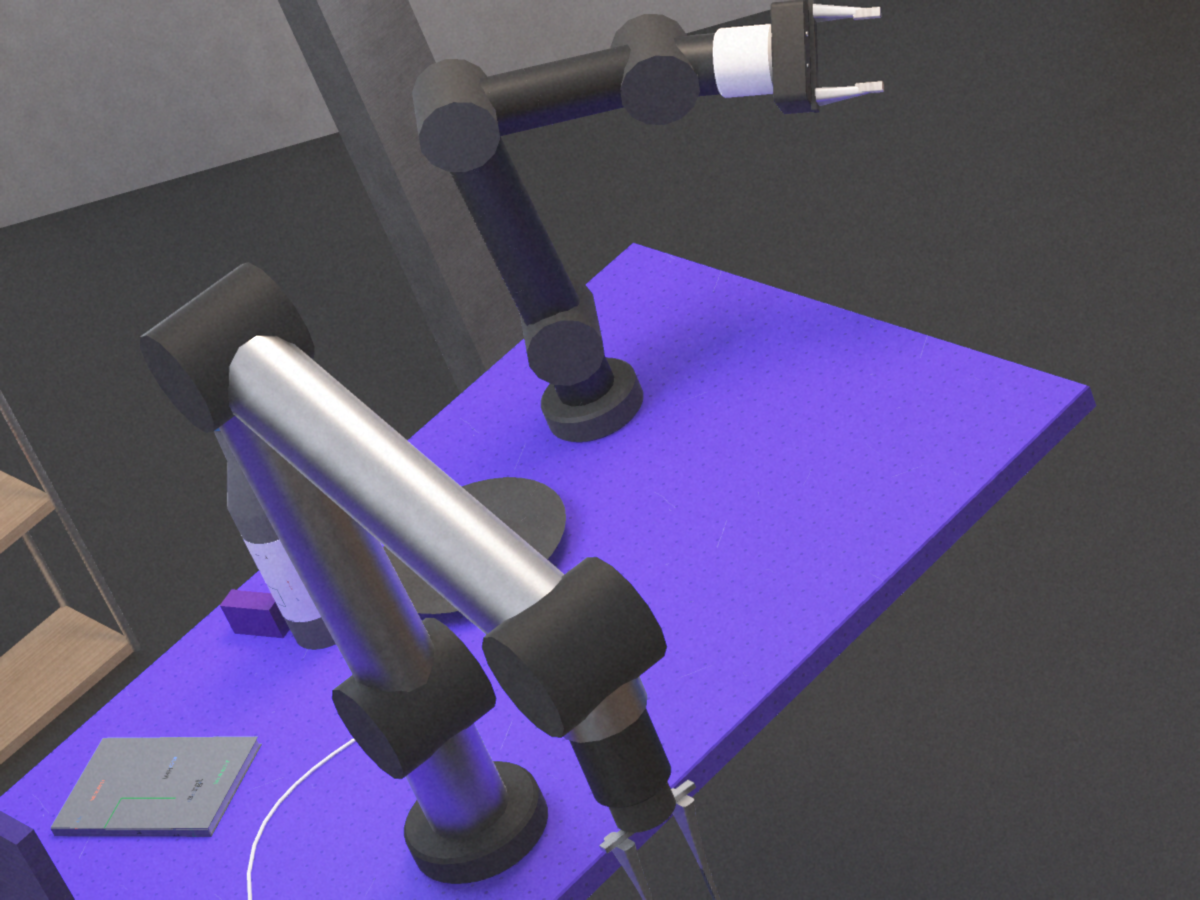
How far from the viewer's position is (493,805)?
3.90 metres

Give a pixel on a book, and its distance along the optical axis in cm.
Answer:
[156,787], 417.1 cm

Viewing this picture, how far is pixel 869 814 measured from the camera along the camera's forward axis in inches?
199.99

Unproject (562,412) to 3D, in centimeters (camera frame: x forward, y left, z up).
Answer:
(440.0, 4.1, 4.1)

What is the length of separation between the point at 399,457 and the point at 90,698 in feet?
7.96

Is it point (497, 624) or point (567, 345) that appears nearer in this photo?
point (497, 624)

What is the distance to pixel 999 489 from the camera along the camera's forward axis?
412.4cm

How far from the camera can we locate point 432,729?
380.6 centimetres

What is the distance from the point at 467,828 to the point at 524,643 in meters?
0.56

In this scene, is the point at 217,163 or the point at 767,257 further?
the point at 217,163

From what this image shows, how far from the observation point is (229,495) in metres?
4.19

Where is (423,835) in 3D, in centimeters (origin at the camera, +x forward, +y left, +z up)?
(392.8, 17.0, -37.2)

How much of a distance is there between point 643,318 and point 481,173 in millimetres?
400

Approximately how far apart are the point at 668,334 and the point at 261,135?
2475 millimetres

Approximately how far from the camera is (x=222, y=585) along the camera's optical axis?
19.504ft

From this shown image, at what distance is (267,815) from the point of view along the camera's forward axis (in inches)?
161.11

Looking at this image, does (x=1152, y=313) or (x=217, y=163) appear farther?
(x=217, y=163)

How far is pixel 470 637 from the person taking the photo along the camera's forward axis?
420.5 cm
